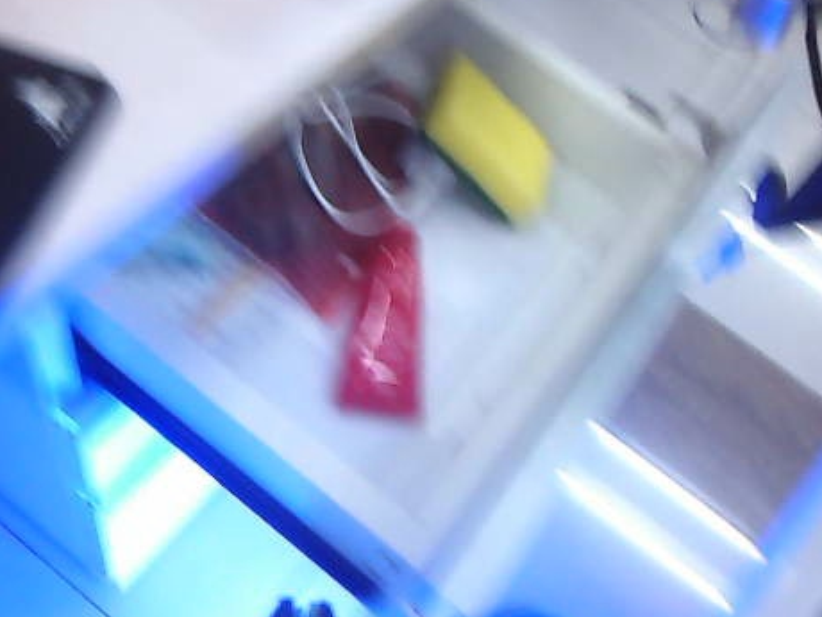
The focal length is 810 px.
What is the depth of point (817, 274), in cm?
148.7
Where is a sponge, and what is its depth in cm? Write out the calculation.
Pixel: (490, 136)
Endpoints: (436, 86), (547, 197)
Apparent size = sqrt((547 - 436)**2 + (197 - 86)**2) = 157 px
Real size ~ 10.8 cm
Depth = focal length * real size / apparent size = 810 * 10.8 / 157 = 55.7 cm
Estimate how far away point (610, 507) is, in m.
1.145
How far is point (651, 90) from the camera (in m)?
1.650
